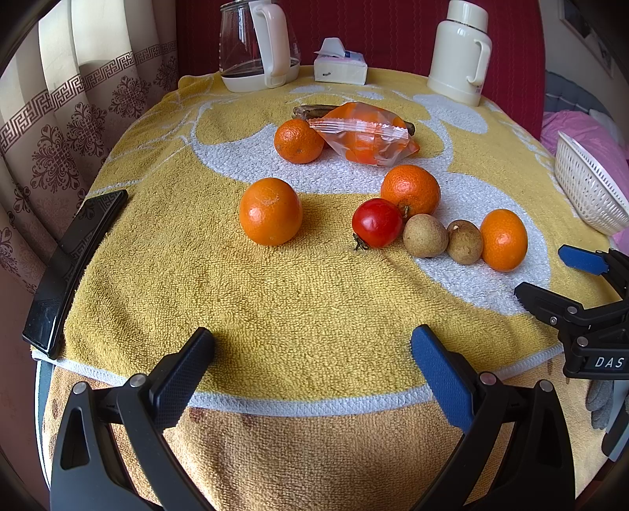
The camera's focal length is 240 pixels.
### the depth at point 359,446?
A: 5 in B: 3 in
B

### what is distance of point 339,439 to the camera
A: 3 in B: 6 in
A

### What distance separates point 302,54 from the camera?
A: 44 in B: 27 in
B

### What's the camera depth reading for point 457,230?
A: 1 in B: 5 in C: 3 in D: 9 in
B

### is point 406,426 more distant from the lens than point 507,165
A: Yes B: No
B

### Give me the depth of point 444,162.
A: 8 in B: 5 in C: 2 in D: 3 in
A

